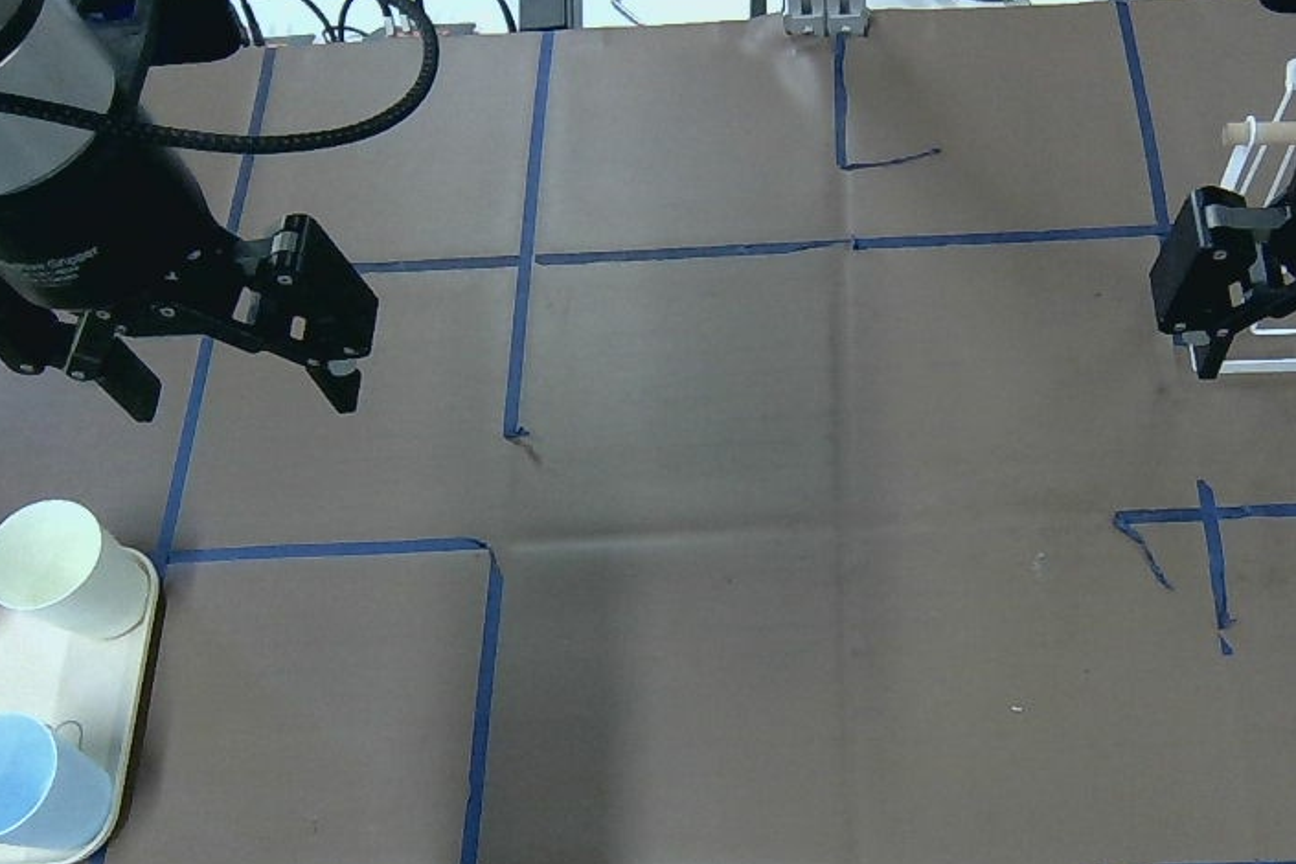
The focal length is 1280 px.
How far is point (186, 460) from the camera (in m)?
0.94
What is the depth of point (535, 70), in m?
1.08
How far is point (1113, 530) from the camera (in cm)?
87.2
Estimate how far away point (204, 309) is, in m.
0.49
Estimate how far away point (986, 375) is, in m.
0.93
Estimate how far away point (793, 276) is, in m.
0.97
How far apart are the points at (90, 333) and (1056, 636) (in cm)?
57.4
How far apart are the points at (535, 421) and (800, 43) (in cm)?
39.6
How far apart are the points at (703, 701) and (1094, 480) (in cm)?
30.8
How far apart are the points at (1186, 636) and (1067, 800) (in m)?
0.14
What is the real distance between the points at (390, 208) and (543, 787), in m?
0.50
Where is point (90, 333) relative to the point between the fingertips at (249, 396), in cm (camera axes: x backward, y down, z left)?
7.2, -1.6, 2.9
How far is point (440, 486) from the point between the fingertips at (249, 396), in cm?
34.3
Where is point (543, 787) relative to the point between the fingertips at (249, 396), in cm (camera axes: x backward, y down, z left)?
-25.1, 22.1, -7.7
